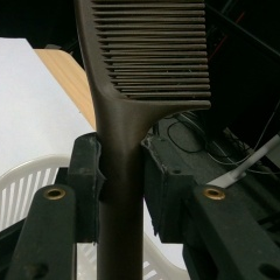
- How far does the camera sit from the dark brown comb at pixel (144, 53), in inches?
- 3.4 in.
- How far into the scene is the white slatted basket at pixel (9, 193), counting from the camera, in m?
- 0.158 m.
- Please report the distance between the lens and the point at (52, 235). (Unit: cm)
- 5.1 cm.
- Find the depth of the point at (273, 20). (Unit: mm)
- 1307 mm.
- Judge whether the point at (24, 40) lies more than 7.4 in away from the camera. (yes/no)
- Yes.
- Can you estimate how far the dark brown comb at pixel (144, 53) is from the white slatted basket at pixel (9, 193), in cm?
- 13.1 cm.
